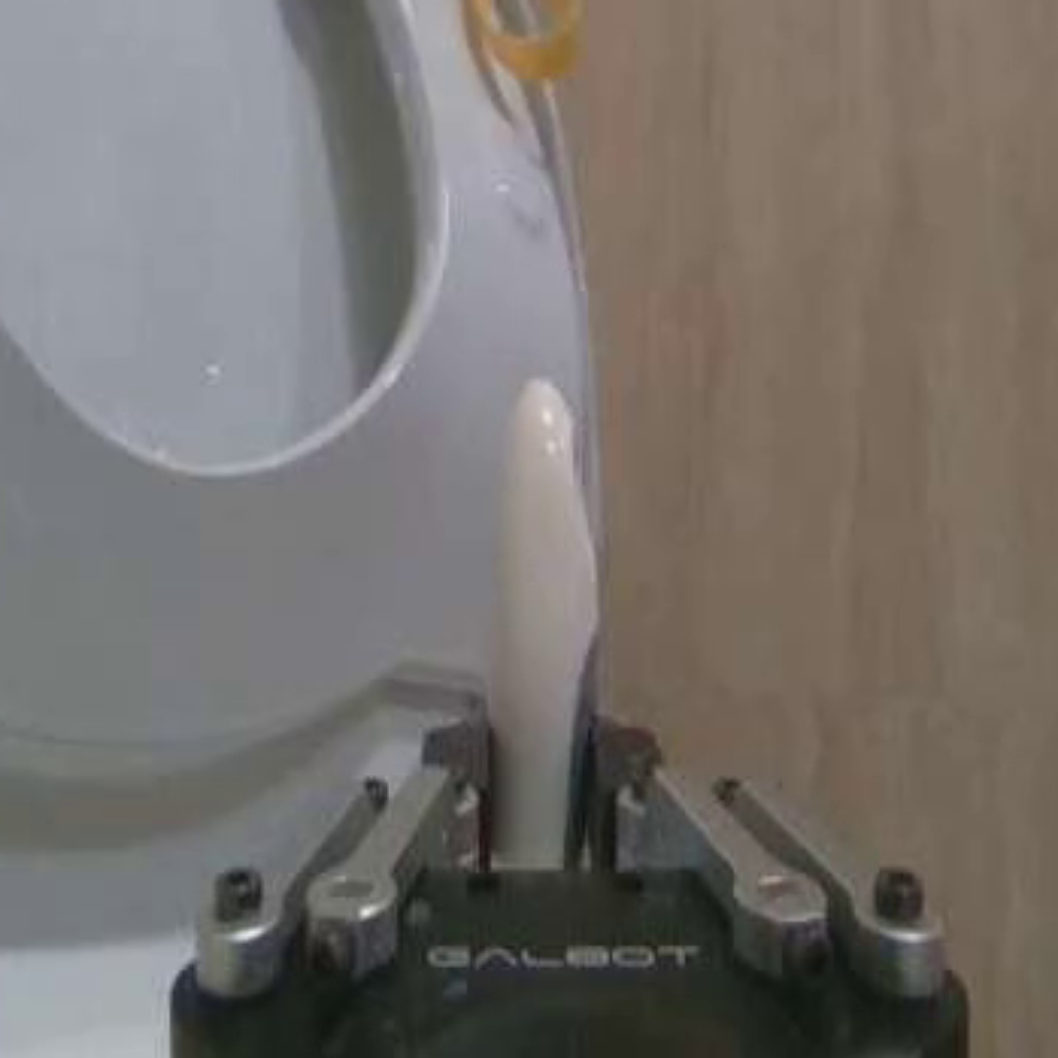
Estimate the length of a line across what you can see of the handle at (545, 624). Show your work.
Physical size ≈ 1.8 cm
Edges: (502, 622), (599, 628)
Size in the image = √((599 - 502)² + (628 - 622)²) = 97 px
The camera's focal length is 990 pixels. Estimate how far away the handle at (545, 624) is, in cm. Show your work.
Depth = focal length × physical size / size in the image = 990 × 1.8 / 97 = 18.4 cm
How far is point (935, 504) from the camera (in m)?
0.629
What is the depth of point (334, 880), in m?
0.133
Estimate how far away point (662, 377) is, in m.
0.790
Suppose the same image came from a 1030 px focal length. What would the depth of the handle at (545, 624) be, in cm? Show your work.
Depth = focal length × physical size / size in the image = 1030 × 1.8 / 97 = 19.1 cm
